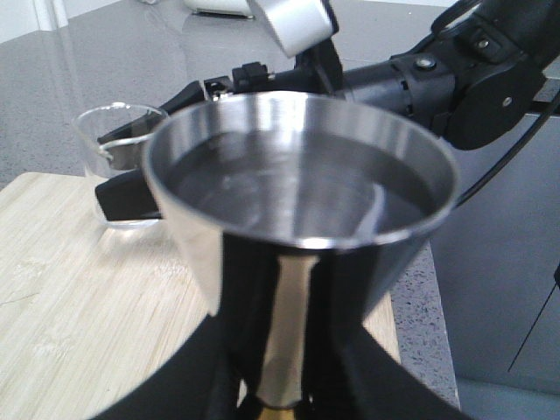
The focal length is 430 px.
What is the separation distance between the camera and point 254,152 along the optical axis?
0.09m

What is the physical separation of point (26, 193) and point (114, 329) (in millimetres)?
155

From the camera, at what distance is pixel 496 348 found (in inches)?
39.13

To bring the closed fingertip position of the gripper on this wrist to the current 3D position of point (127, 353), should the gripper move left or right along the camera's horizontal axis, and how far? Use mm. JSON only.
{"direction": "left", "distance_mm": 74}

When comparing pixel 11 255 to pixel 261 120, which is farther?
pixel 11 255

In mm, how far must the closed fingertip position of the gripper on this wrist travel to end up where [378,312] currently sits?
138

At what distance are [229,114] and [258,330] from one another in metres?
0.04

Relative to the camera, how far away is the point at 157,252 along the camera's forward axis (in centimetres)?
27.2

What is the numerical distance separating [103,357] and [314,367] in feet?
0.55

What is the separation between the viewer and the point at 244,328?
0.209 ft

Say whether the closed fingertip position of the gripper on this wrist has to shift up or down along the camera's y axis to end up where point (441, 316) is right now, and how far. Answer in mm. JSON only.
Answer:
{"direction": "down", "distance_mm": 43}

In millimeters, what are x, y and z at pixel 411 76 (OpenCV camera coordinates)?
(77, -68, 254)

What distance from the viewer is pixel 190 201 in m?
0.08

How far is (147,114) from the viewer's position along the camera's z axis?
251mm

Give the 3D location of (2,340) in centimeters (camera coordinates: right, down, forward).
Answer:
(-13.7, 7.3, 21.4)

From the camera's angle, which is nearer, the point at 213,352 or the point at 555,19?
the point at 213,352

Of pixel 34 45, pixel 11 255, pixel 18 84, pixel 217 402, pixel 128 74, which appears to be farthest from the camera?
pixel 34 45

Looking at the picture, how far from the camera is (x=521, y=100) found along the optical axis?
268 mm

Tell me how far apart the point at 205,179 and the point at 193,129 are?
1.0 centimetres

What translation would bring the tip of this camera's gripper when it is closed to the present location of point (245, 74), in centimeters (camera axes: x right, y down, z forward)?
(-1.9, -9.8, 12.2)

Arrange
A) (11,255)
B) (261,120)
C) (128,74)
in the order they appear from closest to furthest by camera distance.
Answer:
(261,120) < (11,255) < (128,74)

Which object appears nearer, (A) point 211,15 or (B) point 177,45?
(B) point 177,45

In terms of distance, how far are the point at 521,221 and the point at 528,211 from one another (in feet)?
0.08

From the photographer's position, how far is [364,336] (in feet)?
0.27

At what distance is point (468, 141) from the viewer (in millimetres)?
279

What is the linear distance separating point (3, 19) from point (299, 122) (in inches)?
31.03

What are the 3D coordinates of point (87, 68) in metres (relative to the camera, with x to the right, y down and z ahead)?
(-0.269, -0.173, 0.608)
